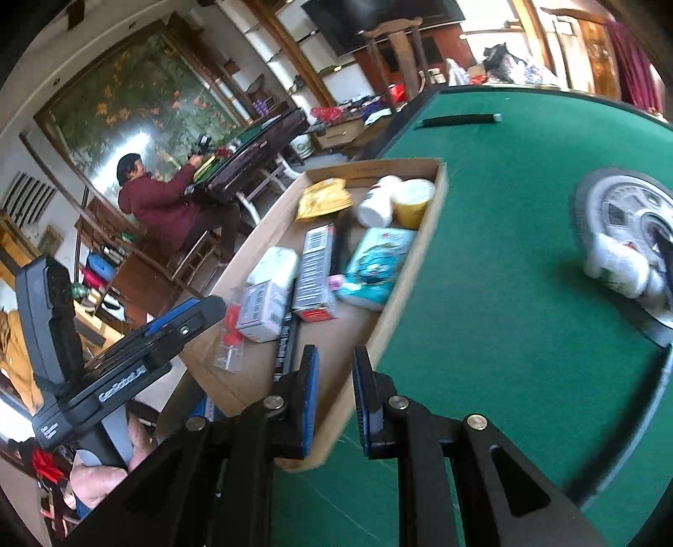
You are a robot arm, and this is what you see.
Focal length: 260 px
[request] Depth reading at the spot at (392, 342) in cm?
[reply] Roughly 19.5 cm
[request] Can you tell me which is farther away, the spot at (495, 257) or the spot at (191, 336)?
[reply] The spot at (495, 257)
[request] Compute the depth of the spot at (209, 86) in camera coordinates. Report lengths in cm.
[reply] Roughly 211.2 cm
